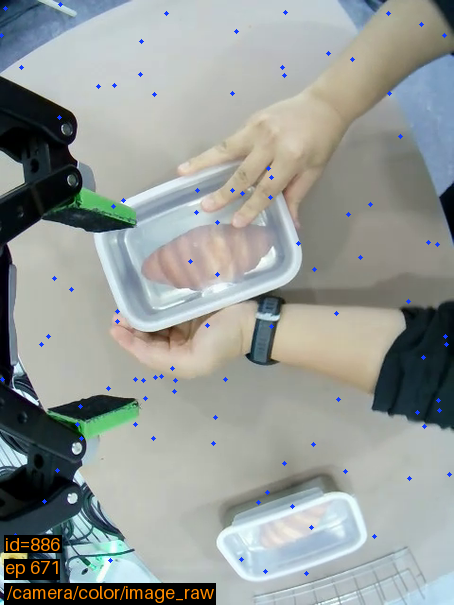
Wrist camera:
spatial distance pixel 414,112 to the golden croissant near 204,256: 136.6 centimeters
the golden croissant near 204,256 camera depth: 34.5 centimeters
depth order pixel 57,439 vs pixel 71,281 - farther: pixel 71,281
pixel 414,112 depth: 112.5 centimeters
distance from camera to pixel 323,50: 34.2 centimeters
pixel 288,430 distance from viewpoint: 40.6 centimeters
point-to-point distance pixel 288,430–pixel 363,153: 35.2 centimeters
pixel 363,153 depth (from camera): 35.9 centimeters
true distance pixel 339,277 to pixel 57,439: 35.4 centimeters
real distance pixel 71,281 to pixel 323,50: 43.4 centimeters
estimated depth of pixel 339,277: 37.9 centimeters
